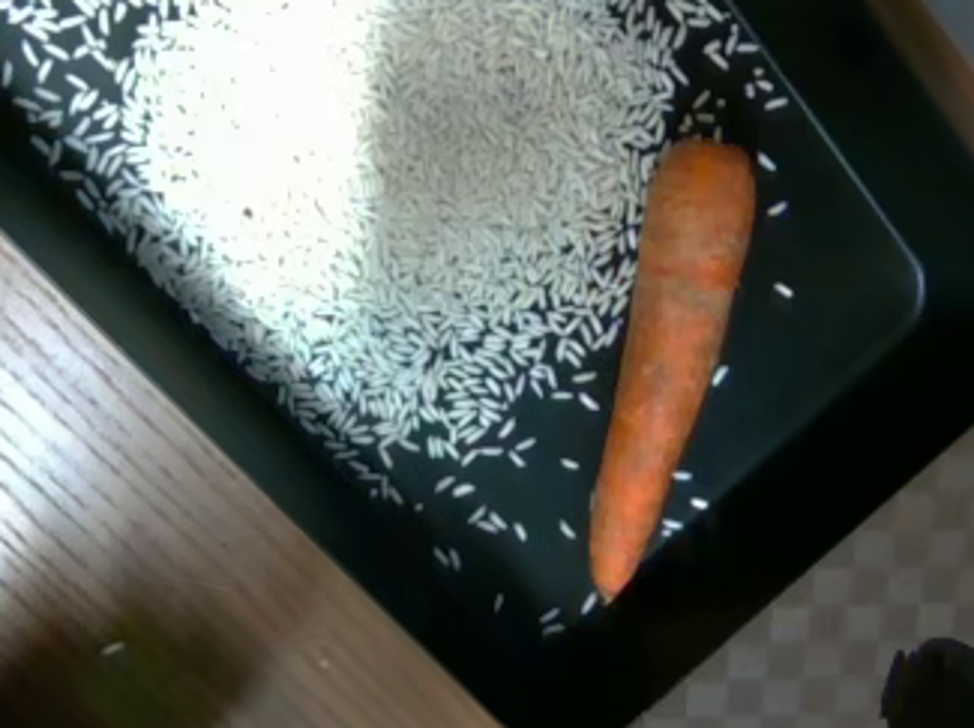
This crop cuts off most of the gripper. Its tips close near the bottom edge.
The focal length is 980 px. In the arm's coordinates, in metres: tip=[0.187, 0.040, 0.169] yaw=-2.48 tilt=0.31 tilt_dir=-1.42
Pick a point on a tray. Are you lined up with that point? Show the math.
Tray: pixel (879, 361)
Spot straight below the gripper: (325, 356)
Error right in the picture ≈ 0.165 m
Error up in the picture ≈ -0.003 m
Picture right, in the arm's axes = (cos(yaw), sin(yaw)) = (cos(-2.48), sin(-2.48)) = (-0.789, -0.614)
Picture up, in the arm's axes = (-sin(yaw), cos(yaw)) = (0.614, -0.789)
Move = error right × picture right + error up × picture up = 0.165 × (-0.789, -0.614) + (-0.003) × (0.614, -0.789) = (-0.132, -0.099) m
Goal = tip + move = (0.187, 0.040) + (-0.132, -0.099) = (0.055, -0.059) m
Distance to move = √((-0.132)² + (-0.099)²) = 0.165 m
Lined up (within 0.02 m)? 0.165 ≥ 0.02, so no
